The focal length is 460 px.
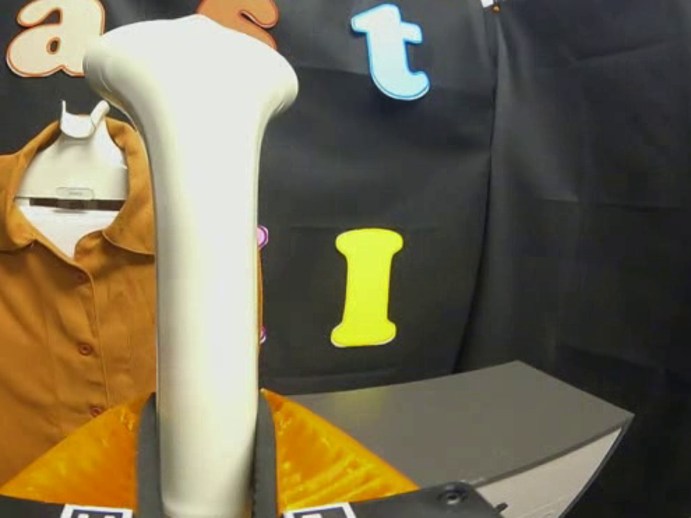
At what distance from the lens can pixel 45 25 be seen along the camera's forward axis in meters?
0.665

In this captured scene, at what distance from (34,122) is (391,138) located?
2.540ft

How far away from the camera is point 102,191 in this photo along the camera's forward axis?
452mm

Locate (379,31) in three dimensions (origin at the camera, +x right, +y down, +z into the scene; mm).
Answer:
(112, -598, 956)

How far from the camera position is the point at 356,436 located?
56.7 centimetres

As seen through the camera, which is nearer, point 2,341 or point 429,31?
point 2,341

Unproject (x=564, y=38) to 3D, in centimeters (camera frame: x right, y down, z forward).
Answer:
(62.3, -59.8, 96.4)

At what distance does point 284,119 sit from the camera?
913mm

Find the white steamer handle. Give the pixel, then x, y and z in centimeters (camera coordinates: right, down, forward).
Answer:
(201, 291), at (-3.7, 1.0, 11.4)

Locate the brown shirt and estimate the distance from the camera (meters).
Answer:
(20, 333), 0.414 meters

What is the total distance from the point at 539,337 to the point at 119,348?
983 millimetres

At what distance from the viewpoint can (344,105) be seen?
3.129 ft

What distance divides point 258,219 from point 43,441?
0.638m

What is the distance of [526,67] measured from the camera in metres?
1.060

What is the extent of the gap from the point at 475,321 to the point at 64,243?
1011 millimetres

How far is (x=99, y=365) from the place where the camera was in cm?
44.9

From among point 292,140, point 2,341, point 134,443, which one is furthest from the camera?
point 292,140

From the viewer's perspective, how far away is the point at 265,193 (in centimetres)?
92.2
